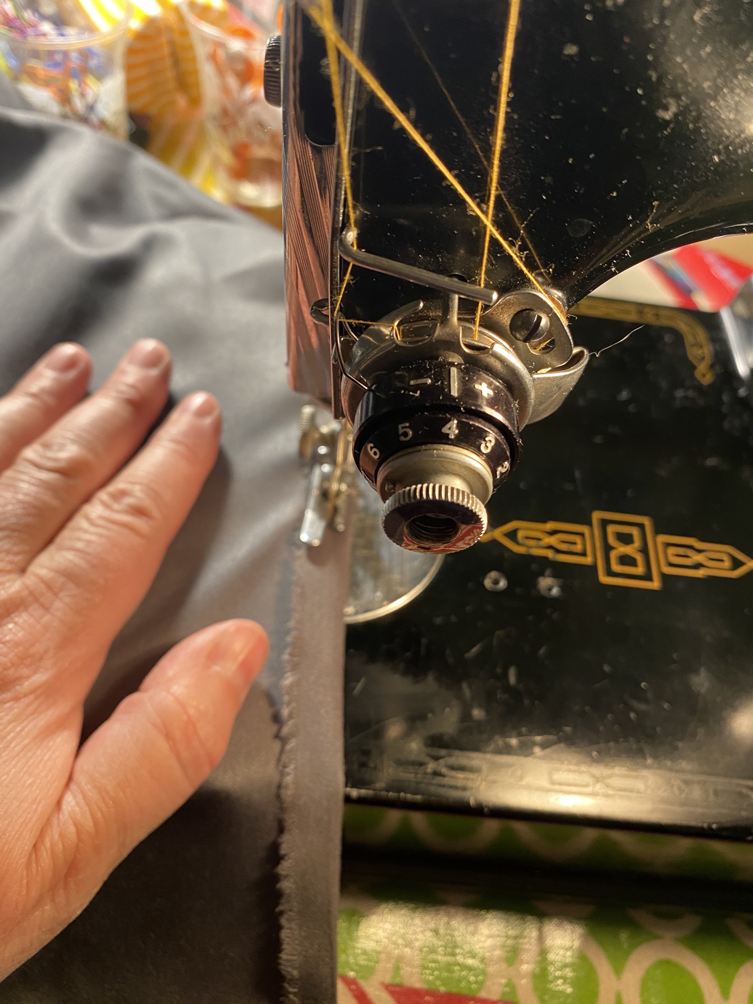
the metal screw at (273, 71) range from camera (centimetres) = 15.3
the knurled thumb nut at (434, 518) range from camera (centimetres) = 15.2
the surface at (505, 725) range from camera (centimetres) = 19.8
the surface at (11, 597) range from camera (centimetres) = 18.9
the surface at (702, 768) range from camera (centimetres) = 19.7
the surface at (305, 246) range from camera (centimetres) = 15.0
